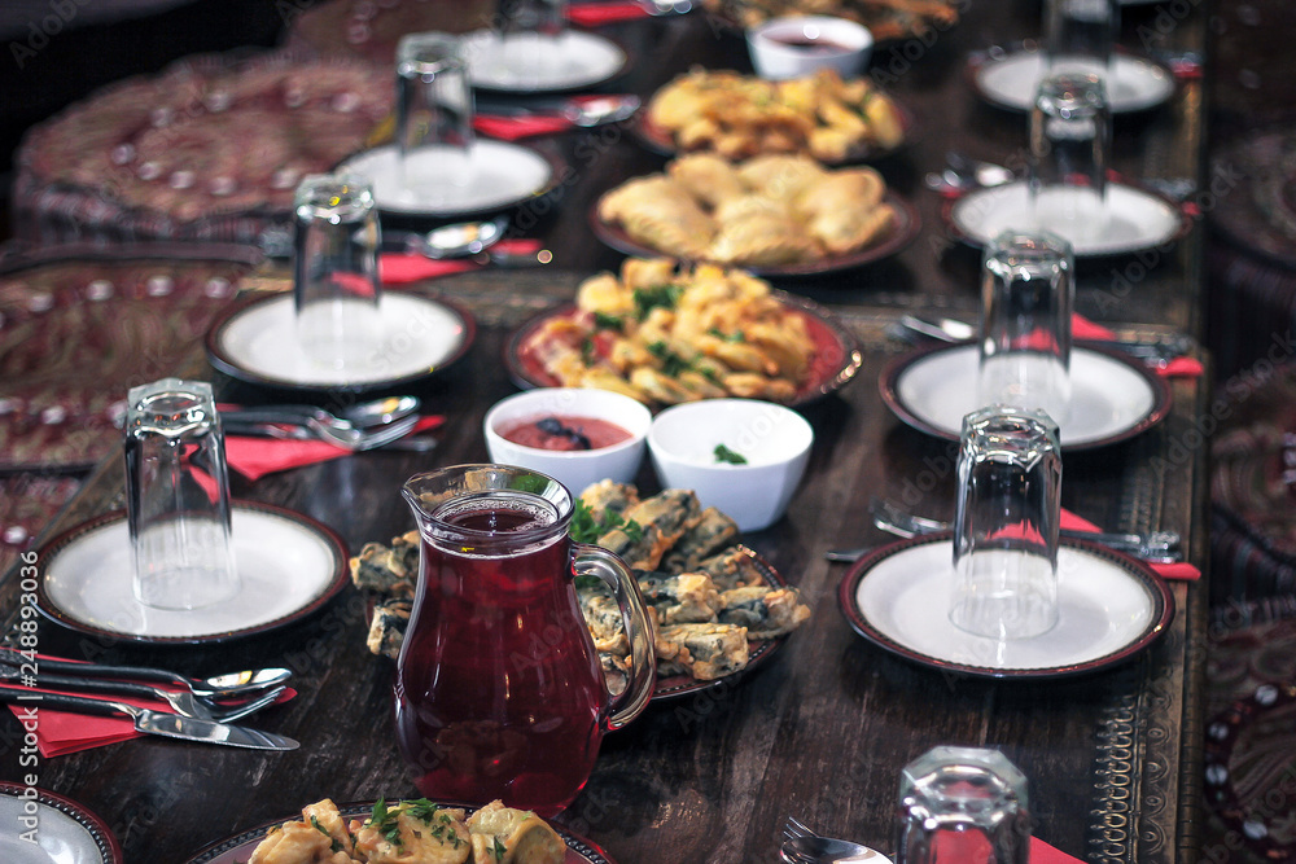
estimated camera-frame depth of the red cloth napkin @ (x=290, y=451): 1.67 meters
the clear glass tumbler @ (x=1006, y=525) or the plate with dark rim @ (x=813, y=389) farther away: The plate with dark rim
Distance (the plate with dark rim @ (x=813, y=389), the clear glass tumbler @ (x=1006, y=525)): 0.31 meters
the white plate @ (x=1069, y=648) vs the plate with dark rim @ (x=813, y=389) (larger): The plate with dark rim
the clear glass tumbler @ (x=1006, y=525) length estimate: 0.14 meters
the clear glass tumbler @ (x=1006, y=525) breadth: 0.06 meters
